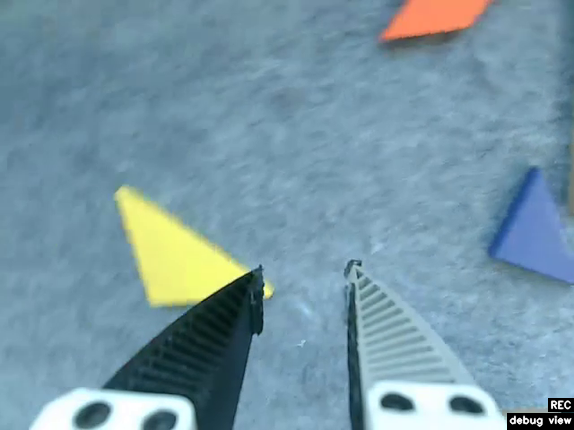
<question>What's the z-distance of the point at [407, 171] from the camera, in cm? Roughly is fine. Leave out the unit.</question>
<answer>19</answer>
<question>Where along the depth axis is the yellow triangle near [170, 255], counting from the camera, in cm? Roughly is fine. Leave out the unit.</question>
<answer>22</answer>
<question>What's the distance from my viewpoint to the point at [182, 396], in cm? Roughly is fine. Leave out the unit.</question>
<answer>8</answer>
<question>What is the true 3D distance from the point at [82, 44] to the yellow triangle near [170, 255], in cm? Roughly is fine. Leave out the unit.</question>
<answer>11</answer>
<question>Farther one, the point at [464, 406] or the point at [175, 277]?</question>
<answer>point at [175, 277]</answer>
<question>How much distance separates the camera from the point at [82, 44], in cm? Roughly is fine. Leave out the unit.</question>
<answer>18</answer>
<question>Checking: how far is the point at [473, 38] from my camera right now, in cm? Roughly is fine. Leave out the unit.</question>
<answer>17</answer>
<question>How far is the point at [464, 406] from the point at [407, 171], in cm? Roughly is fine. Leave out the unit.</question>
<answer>13</answer>
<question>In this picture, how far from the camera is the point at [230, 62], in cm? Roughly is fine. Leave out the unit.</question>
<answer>18</answer>
